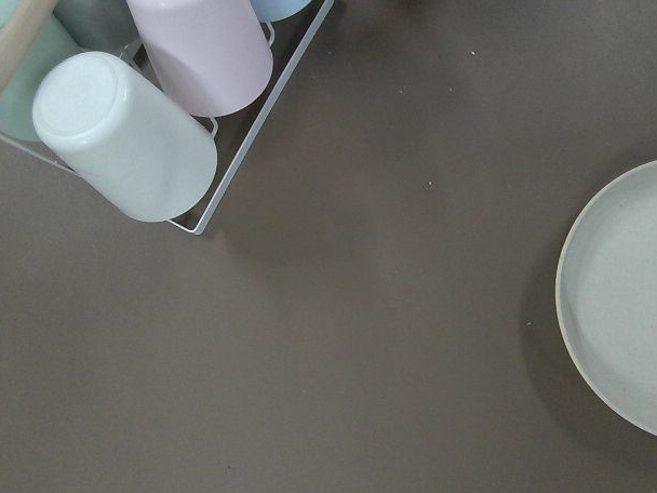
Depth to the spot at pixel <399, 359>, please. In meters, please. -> 0.377 meters.
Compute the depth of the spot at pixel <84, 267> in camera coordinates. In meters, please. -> 0.410 meters.
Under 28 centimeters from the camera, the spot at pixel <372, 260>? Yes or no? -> No.
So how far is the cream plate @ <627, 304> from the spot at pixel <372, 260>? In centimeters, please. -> 18.8 centimeters.
